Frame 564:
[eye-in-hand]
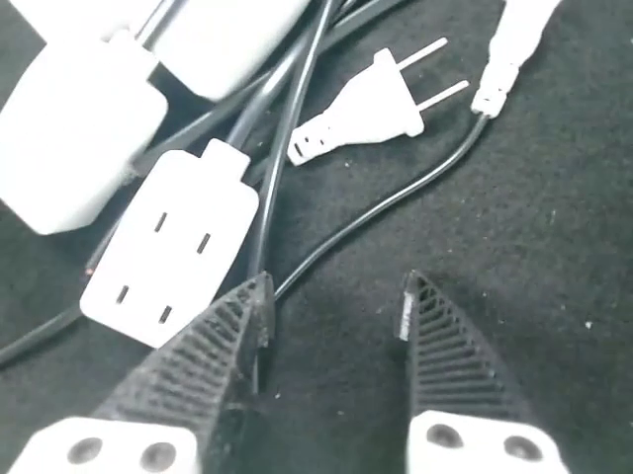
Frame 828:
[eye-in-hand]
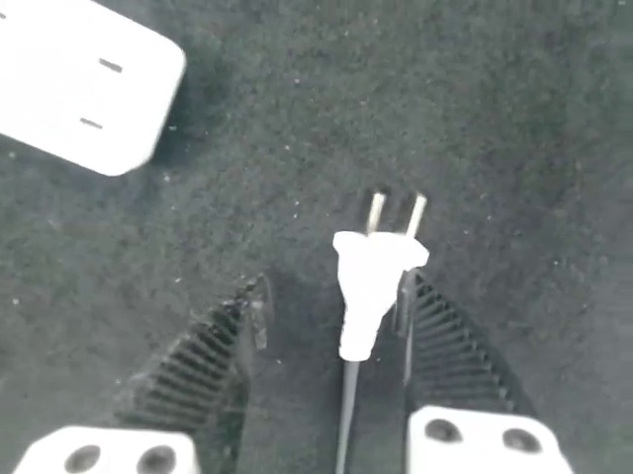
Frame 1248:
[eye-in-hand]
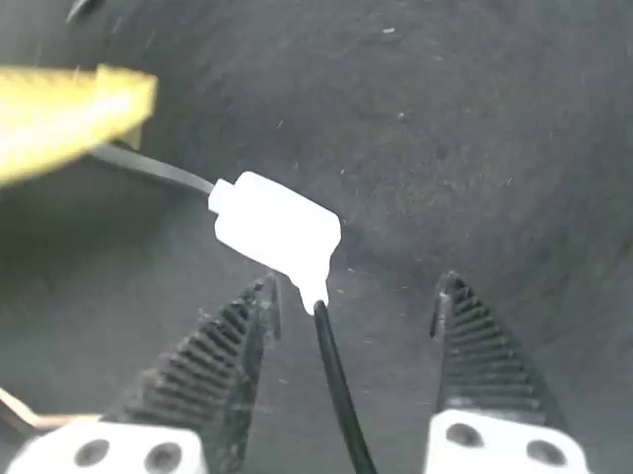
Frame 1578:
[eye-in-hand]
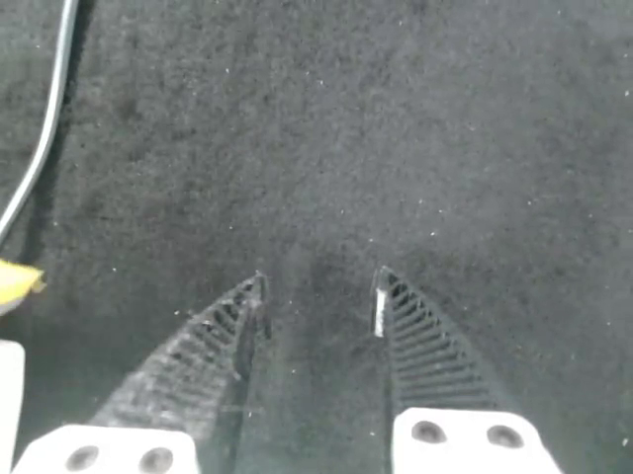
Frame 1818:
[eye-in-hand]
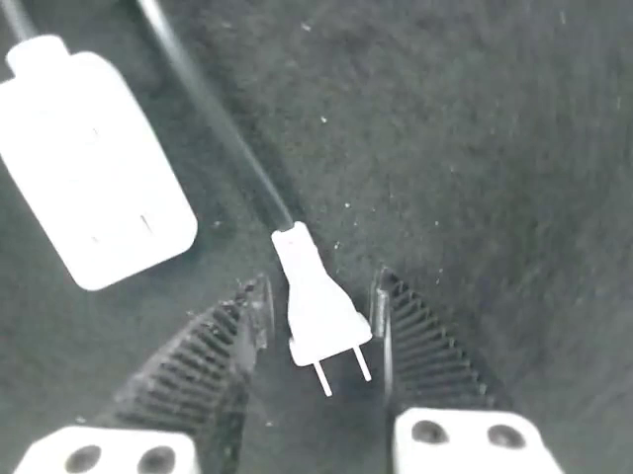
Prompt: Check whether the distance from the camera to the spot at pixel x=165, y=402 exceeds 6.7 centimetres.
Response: Yes

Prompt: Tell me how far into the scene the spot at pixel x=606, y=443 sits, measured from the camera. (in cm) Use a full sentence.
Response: The range from the camera to the spot at pixel x=606, y=443 is 16.6 centimetres.

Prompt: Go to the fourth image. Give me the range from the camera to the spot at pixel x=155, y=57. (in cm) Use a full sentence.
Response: The spot at pixel x=155, y=57 appears at a camera distance of 15.1 centimetres.

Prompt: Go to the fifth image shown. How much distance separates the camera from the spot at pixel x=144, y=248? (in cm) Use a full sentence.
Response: The estimated depth of the spot at pixel x=144, y=248 from the camera is 11.7 centimetres.

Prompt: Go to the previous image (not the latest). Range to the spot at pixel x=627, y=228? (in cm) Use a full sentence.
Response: The scene depth at the spot at pixel x=627, y=228 is 15.0 centimetres.

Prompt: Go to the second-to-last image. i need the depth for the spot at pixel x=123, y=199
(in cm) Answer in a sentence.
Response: The camera's distance to the spot at pixel x=123, y=199 comes out to 14.9 centimetres.

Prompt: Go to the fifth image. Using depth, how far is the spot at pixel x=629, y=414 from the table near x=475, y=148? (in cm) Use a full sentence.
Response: Taking depth into account, the spot at pixel x=629, y=414 and the table near x=475, y=148 are 11.9 centimetres apart.

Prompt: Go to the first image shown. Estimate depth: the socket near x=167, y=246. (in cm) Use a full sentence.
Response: The socket near x=167, y=246 lies at roughly 12.4 centimetres from the camera.

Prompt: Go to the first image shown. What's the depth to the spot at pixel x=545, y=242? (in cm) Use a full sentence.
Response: The distance between the lens and the spot at pixel x=545, y=242 is 13.1 centimetres.

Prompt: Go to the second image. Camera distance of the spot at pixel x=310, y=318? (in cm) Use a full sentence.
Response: The scene depth at the spot at pixel x=310, y=318 is 13.4 centimetres.

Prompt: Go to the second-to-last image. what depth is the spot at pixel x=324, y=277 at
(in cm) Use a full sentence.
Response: The image puts the spot at pixel x=324, y=277 at a depth of 14.8 centimetres.

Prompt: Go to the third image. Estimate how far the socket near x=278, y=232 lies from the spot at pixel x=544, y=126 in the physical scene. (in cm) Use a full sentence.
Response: The distance separating the spot at pixel x=544, y=126 and the socket near x=278, y=232 is roughly 12.2 centimetres.

